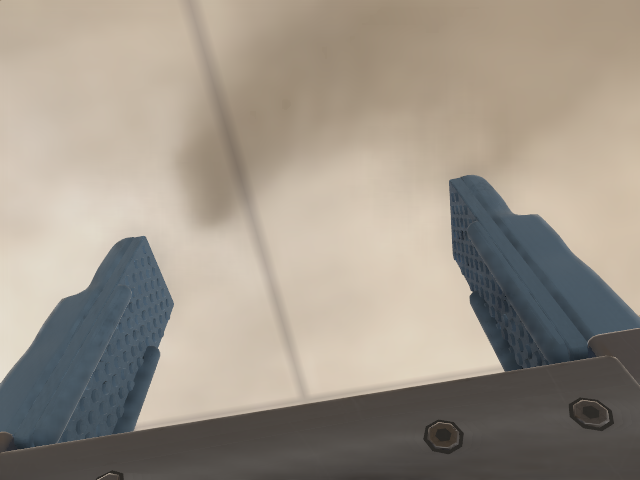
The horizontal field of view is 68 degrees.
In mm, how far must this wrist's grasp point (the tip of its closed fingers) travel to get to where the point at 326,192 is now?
33

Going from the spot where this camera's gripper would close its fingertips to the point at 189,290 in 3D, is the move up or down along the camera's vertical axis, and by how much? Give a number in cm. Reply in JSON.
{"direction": "down", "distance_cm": 1.9}

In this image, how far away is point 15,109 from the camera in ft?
0.523

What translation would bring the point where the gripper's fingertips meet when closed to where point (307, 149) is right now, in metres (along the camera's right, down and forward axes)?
(0.001, -0.034, 0.017)

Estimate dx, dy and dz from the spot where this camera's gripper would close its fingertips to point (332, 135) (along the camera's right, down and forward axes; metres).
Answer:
(0.010, -0.039, 0.015)

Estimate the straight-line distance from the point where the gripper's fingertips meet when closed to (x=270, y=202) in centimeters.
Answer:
3.4

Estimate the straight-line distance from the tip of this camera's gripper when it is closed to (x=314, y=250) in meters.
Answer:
0.038

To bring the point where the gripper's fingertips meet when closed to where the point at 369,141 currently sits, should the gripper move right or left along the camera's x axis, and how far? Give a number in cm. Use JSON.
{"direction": "right", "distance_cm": 2.3}

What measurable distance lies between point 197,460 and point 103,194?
0.454 feet

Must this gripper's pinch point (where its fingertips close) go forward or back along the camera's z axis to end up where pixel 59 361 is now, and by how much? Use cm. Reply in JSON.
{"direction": "back", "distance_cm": 5.2}

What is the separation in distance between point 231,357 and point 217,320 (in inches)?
0.87

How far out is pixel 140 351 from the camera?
132 mm

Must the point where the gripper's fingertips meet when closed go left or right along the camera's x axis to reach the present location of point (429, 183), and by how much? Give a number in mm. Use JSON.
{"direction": "right", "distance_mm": 47}

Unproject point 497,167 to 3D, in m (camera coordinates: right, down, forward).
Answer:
(0.066, -0.027, 0.177)

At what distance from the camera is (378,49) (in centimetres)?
15.5

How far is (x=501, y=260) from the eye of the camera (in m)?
0.104

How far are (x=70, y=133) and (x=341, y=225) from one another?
4.01 inches

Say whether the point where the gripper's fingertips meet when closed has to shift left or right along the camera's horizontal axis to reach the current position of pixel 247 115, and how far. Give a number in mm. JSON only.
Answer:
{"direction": "left", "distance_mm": 19}

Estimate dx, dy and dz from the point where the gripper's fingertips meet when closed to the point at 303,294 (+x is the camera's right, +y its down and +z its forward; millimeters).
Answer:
(-2, 21, 48)

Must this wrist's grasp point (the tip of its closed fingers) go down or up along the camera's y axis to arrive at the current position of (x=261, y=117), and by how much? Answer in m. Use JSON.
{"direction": "up", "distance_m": 0.044}
